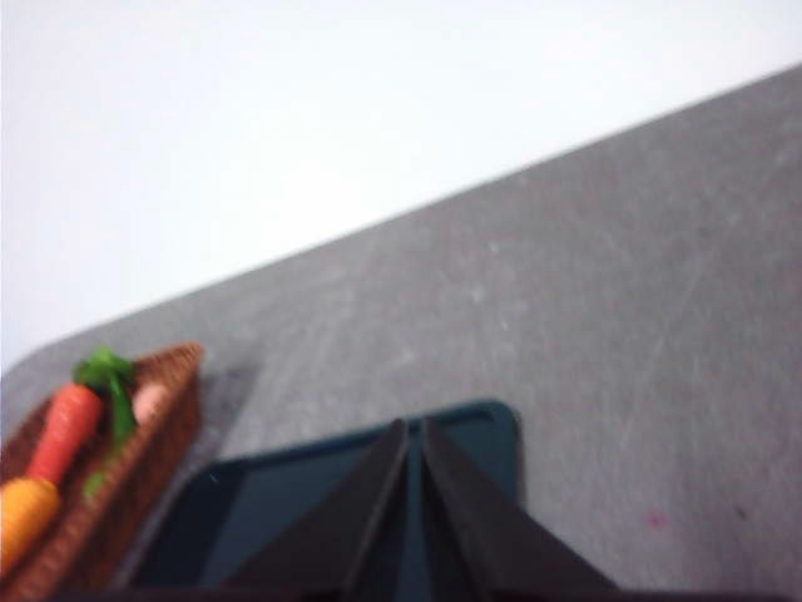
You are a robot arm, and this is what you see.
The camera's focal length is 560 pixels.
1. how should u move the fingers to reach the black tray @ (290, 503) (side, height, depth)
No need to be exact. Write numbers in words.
Left eight centimetres, then down nineteen centimetres, then forward twenty centimetres.
